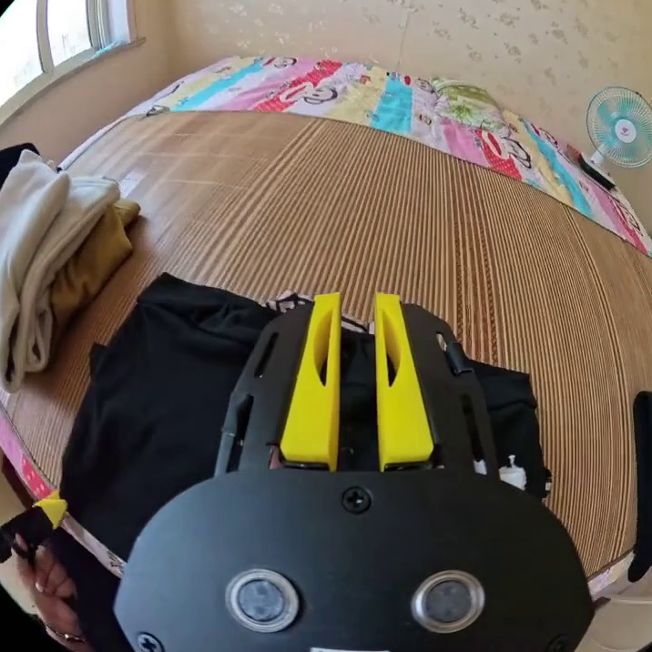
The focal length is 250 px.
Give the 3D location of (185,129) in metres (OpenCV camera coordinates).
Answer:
(-0.396, -0.505, 0.495)

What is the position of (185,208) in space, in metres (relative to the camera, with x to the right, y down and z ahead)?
(-0.249, -0.194, 0.375)

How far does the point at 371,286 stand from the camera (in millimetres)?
332

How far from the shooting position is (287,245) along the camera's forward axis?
35.3cm

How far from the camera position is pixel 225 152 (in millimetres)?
446

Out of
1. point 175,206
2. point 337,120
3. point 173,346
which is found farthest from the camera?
point 337,120

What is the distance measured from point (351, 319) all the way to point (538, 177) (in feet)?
2.637

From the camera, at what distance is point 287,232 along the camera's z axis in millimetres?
363

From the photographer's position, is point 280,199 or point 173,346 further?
point 280,199

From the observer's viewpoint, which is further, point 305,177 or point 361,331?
point 305,177

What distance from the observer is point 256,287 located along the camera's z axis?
0.322 m

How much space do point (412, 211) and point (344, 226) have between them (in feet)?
0.443

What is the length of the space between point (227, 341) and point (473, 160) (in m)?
0.718

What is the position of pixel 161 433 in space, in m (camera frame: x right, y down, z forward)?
(-0.181, 0.120, 0.236)

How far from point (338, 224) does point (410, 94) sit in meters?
0.858

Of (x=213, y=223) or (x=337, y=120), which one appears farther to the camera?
(x=337, y=120)

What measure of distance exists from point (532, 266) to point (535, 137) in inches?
38.33

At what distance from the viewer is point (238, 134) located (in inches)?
18.91

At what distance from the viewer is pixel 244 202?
1.262ft

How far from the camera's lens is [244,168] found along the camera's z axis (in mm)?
424

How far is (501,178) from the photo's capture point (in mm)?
489

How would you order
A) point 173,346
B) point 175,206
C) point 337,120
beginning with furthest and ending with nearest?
point 337,120
point 175,206
point 173,346

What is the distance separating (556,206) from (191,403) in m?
0.919
